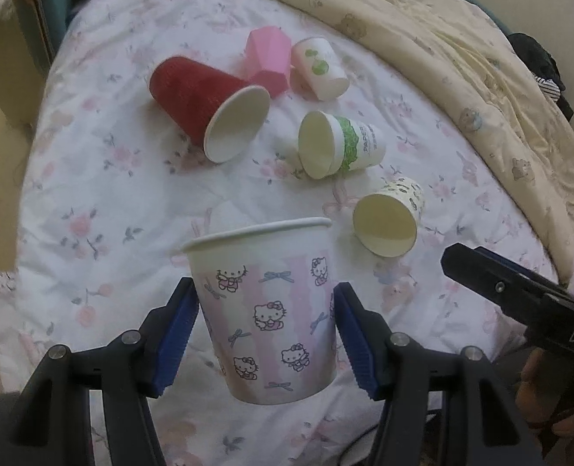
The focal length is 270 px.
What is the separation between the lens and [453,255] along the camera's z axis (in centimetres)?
12.3

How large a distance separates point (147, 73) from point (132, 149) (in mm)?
127

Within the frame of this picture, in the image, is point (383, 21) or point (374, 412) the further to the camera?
point (383, 21)

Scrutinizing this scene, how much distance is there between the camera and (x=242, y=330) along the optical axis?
91 mm

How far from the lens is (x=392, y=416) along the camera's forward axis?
5.0 cm

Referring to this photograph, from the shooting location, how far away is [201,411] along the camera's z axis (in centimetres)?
17.7

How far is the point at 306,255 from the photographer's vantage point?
96mm

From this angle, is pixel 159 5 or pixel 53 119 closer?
pixel 53 119

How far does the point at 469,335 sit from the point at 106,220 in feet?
1.413

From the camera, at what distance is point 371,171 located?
0.319 metres

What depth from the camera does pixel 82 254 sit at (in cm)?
19.0

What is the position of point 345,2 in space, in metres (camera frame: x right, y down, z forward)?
(0.130, -0.457, 0.383)

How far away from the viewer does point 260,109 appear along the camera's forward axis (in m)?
0.254

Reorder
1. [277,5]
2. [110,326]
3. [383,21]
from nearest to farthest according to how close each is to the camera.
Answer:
1. [110,326]
2. [383,21]
3. [277,5]

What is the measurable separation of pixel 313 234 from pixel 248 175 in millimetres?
188

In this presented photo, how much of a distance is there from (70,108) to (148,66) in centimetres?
12.3

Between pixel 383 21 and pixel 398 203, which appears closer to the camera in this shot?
pixel 398 203

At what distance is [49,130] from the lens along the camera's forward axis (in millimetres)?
198

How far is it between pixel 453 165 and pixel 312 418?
1.327 feet

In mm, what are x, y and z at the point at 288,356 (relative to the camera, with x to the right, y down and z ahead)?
(1, 45, 91)

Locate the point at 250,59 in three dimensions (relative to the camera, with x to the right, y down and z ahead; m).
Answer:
(-0.043, -0.225, 0.294)

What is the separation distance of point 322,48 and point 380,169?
0.188 metres

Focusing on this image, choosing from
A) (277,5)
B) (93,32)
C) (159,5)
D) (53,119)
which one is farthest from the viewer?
(277,5)
